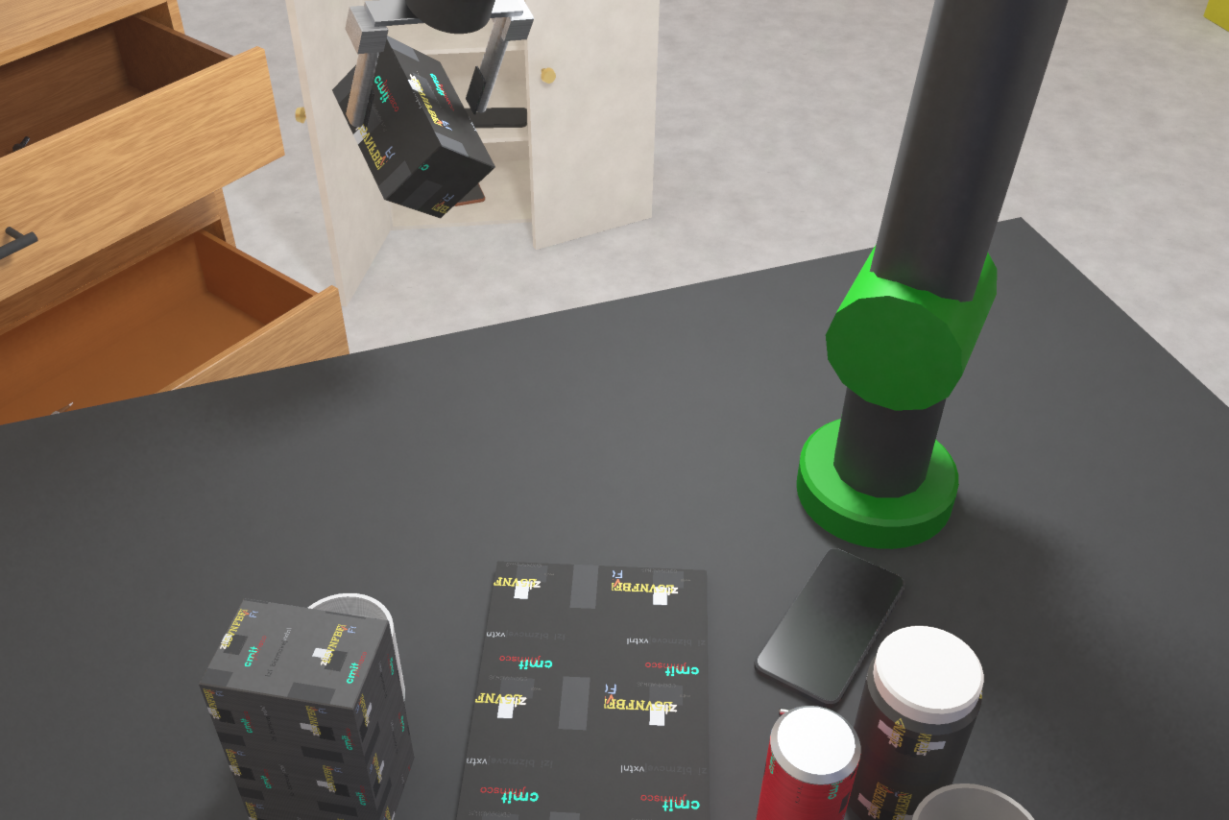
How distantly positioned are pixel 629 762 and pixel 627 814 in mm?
39

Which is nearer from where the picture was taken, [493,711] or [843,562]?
[493,711]

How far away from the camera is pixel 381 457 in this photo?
1.069m

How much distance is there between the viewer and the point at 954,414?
1119 millimetres

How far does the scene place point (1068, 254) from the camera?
2.438 metres

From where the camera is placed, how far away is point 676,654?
0.902 meters

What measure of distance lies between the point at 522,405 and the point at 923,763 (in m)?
0.520

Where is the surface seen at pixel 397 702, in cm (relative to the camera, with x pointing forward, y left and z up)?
(78.2, 14.2, -19.0)

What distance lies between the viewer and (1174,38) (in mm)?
3192

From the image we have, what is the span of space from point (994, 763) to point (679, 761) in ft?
0.731

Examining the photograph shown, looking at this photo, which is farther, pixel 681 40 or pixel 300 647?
pixel 681 40

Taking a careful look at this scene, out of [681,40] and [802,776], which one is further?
[681,40]

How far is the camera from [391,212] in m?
2.460

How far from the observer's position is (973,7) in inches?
28.14

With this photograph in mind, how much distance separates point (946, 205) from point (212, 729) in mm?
629

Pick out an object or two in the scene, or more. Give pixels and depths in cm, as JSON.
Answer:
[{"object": "jar", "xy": [913, 720], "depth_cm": 72.2}]

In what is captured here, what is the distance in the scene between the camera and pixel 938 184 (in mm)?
793

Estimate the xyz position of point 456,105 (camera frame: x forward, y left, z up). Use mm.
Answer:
(1032, 136, 262)
